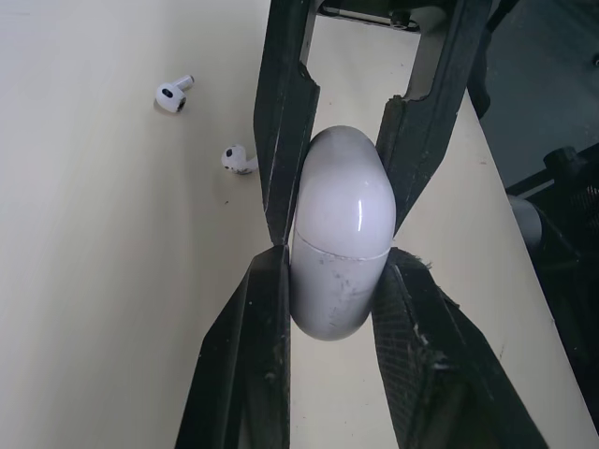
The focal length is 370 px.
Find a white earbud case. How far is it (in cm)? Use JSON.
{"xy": [341, 243], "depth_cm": 6.9}
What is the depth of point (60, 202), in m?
0.195
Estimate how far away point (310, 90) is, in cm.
8.7
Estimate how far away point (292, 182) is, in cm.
9.2
